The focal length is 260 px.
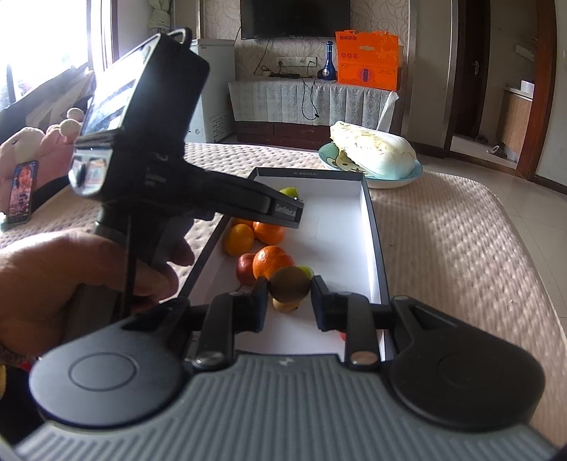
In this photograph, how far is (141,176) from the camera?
95 mm

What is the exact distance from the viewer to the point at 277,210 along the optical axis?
0.150 meters

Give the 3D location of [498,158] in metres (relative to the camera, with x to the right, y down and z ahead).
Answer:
(2.219, -0.620, 2.046)

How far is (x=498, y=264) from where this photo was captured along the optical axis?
10.55 inches

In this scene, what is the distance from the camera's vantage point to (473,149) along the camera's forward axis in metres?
2.190

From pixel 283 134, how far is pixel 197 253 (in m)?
1.720

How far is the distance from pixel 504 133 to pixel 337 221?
3.375 meters

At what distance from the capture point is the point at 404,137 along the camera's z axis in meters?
1.931

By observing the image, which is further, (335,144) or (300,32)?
(300,32)

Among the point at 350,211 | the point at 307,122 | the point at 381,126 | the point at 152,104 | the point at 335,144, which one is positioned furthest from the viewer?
the point at 307,122

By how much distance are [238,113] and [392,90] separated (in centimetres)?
115.9

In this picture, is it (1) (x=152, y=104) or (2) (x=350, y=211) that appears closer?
(1) (x=152, y=104)

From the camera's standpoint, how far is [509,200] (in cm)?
144.4

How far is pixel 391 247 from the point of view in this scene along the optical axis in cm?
31.4

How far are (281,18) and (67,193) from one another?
2022mm

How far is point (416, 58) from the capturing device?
1.561 m

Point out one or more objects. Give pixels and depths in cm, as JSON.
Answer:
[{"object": "kiwi", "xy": [290, 284], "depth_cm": 12.8}]

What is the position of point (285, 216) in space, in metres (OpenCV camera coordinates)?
(-0.001, -0.001, 0.158)
